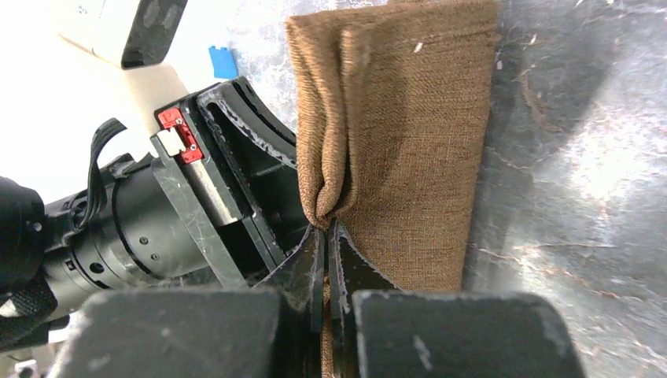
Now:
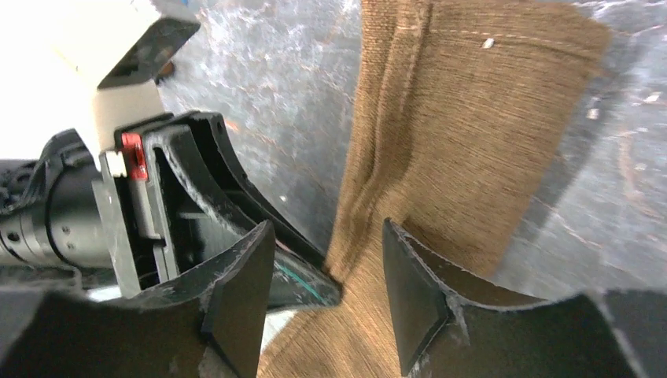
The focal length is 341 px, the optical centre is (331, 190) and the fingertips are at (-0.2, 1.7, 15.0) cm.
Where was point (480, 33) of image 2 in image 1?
[410, 40]
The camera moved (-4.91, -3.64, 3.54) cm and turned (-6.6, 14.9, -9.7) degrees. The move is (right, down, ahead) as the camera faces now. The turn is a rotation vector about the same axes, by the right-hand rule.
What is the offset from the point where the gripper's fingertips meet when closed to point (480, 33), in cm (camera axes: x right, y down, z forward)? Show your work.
In image 1: (410, 40)
Lens distortion: small
With the camera's turn undone = (410, 40) rotated by (6.6, -14.9, 9.7) degrees = (350, 6)
Parallax in x = 350 - 480 = -130 px
Pixels from centre = 350 - 331 = 19 px
Depth = (focal length * move right - pixels from centre * move ahead) / parallax = (341 * (-4.91) - 19 * 3.54) / (-130) = (-1674.31 - 67.26) / (-130) = -1741.57 / (-130) = 13.4 cm
Right of the camera = (x - centre x) * depth / focal length = (480 - 331) * 13.4 / 341 = 5.9 cm
Down from the camera = (y - centre y) * depth / focal length = (33 - 190) * 13.4 / 341 = -6.2 cm
From the fingertips = (right, down, depth) - fingertips = (5.9, -6.2, 13.4) - (-0.2, 1.7, 15.0) = (6.1, -7.9, -1.6) cm
Between the fingers? no
